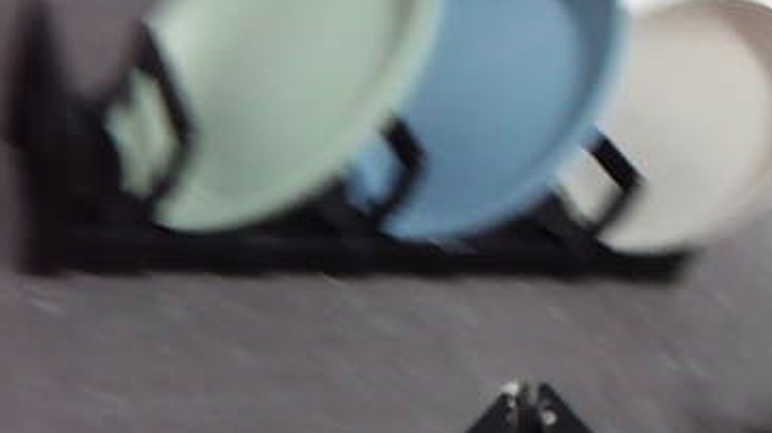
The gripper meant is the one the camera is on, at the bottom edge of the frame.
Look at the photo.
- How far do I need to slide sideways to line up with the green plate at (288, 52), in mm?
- Around 125 mm to the left.
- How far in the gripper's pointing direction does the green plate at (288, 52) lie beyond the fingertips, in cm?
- 39.0 cm forward.
